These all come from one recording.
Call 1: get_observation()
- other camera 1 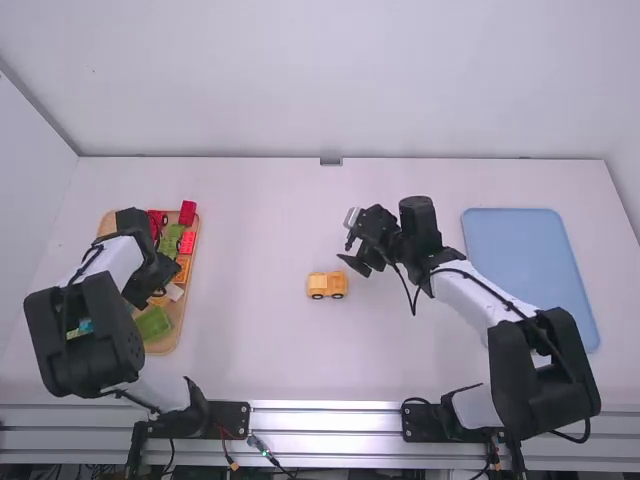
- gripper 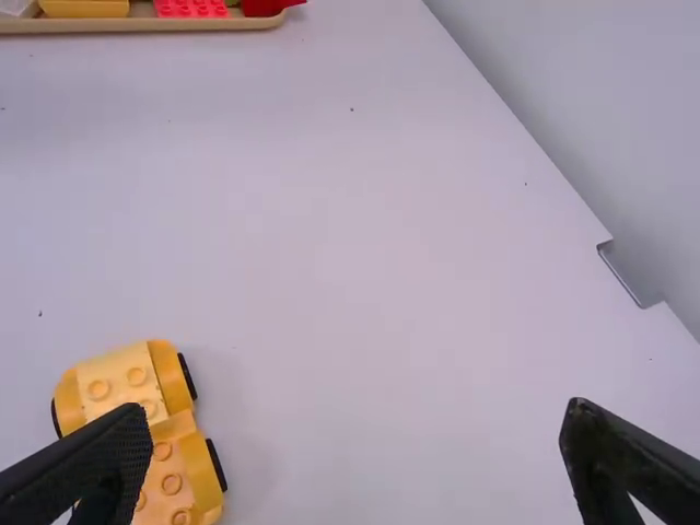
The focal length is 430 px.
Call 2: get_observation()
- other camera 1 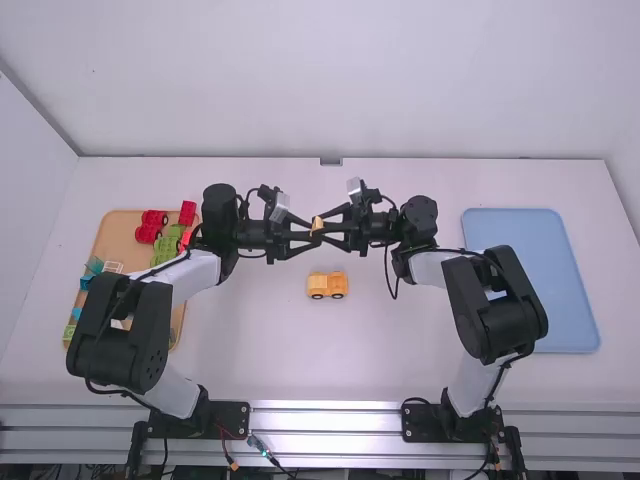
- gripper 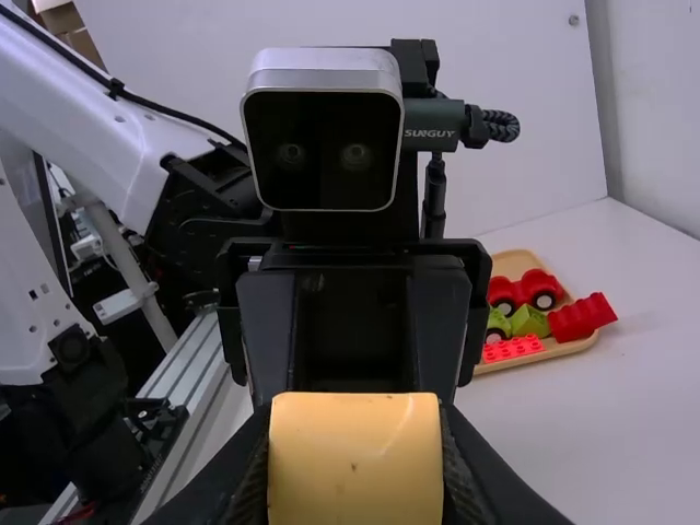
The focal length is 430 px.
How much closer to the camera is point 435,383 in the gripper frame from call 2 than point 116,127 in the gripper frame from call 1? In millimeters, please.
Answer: 198 millimetres.
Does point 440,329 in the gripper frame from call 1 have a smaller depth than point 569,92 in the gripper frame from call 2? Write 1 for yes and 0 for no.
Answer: 1
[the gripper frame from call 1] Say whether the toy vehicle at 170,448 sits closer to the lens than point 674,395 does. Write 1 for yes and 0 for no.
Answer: 1
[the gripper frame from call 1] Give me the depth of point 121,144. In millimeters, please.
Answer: 307 millimetres.
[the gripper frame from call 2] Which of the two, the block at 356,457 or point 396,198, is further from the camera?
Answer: Point 396,198.
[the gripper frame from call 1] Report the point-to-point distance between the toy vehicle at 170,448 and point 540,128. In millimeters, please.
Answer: 443 millimetres.
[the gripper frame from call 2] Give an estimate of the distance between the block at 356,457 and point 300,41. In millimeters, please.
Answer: 692 millimetres.
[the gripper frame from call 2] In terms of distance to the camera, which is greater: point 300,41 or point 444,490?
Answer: Point 300,41.
